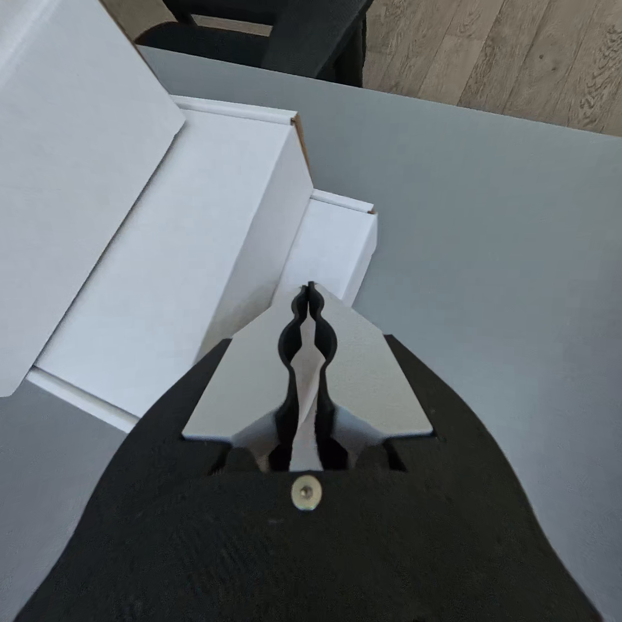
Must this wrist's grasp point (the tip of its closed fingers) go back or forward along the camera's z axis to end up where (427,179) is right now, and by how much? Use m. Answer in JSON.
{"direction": "forward", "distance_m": 0.064}

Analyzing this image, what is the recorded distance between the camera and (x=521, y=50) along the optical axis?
1.03m

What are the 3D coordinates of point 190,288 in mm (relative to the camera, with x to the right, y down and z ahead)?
(-56, -11, 121)

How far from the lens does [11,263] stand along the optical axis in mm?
102

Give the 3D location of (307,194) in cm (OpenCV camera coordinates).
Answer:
(-0.2, -7.6, 17.0)

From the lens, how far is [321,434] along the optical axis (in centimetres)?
19.1

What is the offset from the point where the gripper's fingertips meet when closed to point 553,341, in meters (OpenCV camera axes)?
(0.169, 0.035, 0.028)

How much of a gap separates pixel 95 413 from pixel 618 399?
0.30 m

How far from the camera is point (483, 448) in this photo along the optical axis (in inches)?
2.41

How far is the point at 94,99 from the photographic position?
105mm

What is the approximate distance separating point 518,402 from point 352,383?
0.17 metres

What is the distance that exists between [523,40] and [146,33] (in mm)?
1371

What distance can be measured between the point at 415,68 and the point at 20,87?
1.47 metres

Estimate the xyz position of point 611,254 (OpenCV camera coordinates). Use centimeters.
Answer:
(21.2, -4.0, 18.4)

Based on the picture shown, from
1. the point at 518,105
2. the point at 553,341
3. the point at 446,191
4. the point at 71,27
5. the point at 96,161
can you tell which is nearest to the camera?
the point at 71,27

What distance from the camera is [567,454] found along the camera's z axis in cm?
16.8

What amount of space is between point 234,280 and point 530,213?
0.23 m

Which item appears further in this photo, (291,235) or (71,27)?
(291,235)

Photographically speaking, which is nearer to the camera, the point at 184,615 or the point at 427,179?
the point at 184,615

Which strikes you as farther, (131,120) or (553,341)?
(553,341)

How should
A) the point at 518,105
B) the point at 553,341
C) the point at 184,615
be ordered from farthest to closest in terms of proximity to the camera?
1. the point at 518,105
2. the point at 553,341
3. the point at 184,615

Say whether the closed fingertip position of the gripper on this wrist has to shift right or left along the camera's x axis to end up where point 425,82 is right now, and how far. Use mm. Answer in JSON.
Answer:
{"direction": "right", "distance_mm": 471}

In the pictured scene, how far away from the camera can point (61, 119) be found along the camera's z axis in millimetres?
98

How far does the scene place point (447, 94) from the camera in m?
1.04

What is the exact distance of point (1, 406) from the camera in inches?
9.67

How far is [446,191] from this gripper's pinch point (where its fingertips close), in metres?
0.15

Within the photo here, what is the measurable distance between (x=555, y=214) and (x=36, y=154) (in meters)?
0.30
